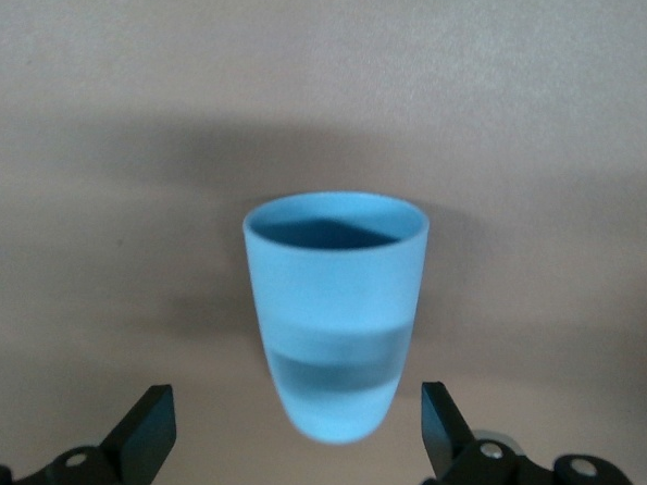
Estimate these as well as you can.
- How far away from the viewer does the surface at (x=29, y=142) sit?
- It's roughly 229 mm from the lens.
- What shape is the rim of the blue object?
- Round
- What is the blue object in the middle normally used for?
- Holding drinks
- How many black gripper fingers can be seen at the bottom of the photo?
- Two
